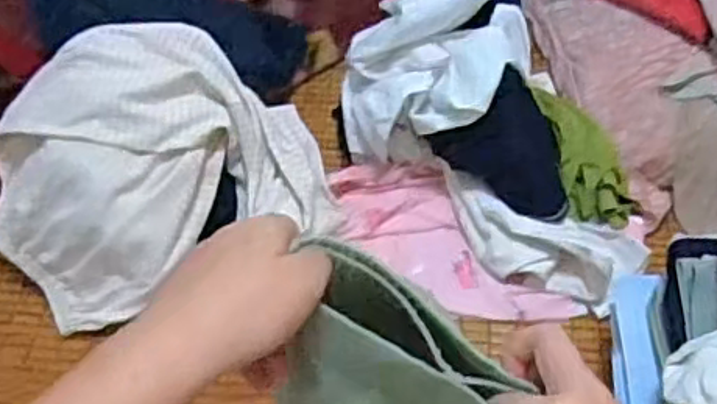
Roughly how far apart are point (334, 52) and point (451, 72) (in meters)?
0.307

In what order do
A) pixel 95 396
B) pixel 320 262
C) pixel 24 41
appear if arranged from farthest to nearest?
1. pixel 24 41
2. pixel 320 262
3. pixel 95 396

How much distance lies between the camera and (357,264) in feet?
1.424

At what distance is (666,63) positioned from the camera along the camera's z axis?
1.133 meters

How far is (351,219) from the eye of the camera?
1.084 metres

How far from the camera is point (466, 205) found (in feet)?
3.464

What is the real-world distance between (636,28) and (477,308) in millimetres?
450

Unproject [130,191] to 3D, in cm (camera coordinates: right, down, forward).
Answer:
(-24.4, -1.1, 95.8)

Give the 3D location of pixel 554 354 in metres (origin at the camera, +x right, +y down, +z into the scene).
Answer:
(0.097, 0.076, 0.427)

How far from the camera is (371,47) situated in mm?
1077

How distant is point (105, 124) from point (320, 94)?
382 mm

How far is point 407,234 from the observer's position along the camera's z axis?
3.602ft

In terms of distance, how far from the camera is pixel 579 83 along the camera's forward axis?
1.205 m

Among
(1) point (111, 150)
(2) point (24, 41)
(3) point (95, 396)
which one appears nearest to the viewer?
(3) point (95, 396)

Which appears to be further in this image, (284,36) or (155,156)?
(284,36)

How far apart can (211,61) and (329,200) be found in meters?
0.219

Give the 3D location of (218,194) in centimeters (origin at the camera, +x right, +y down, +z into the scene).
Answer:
(-16.6, -0.9, 106.6)

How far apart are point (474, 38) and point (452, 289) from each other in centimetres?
30.5

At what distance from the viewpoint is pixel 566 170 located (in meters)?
1.067

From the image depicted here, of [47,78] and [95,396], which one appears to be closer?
[95,396]

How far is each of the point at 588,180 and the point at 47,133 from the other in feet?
2.042

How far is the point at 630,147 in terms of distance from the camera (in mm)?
1148

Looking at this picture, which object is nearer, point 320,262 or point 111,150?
point 320,262
